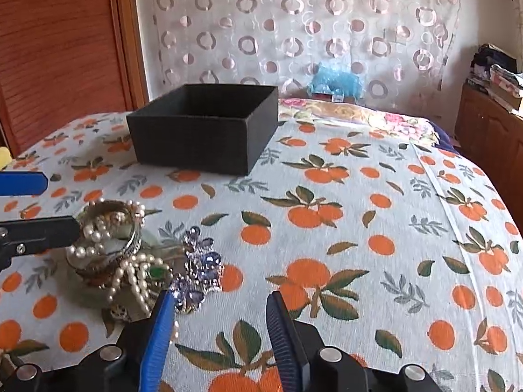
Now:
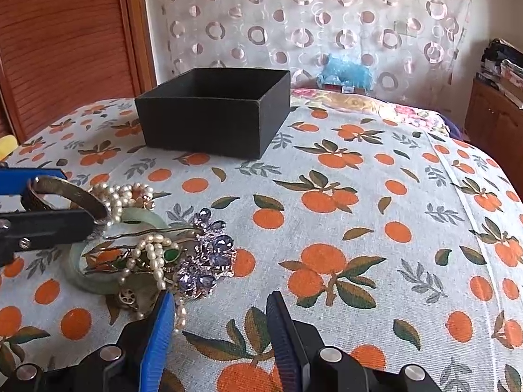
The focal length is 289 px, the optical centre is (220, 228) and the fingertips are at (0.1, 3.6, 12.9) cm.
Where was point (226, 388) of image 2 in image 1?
out of view
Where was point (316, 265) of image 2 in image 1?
[301, 279]
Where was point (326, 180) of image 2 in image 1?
[312, 195]
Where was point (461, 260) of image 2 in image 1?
[443, 270]
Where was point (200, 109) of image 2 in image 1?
[190, 127]
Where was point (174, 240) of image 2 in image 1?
[165, 257]
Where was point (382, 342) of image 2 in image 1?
[364, 351]
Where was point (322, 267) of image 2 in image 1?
[307, 281]
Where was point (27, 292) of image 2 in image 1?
[25, 307]
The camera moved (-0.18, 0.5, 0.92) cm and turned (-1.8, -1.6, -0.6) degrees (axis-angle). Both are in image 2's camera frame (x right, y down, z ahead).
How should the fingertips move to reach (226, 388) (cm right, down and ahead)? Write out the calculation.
Match in image 1: out of view, so can't triangulate
Depth by eye ≈ 11.5 cm
Right of the camera ≈ 0.3 cm
Down from the camera ≈ 7.2 cm
Offset = (right, down, depth) − fingertips = (0.3, 7.2, 11.5) − (0.1, 3.6, 12.9) = (0.2, 3.6, -1.4) cm
Would closing now pinch that exact spot? no
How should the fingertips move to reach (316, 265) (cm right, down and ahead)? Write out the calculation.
Match in image 1: (301, 279)
Lens distortion: small
Corrected for the turn = (301, 279) rotated by (1.8, 1.6, 0.6) degrees = (309, 271)
Parallax in x = 309 − 316 = -7 px, too small to triangulate
Depth by eye ≈ 16.2 cm
Right of the camera ≈ 5.6 cm
Down from the camera ≈ 2.2 cm
Offset = (right, down, depth) − fingertips = (5.6, 2.2, 16.2) − (0.1, 3.6, 12.9) = (5.5, -1.4, 3.3) cm
Would closing now pinch that exact spot? no
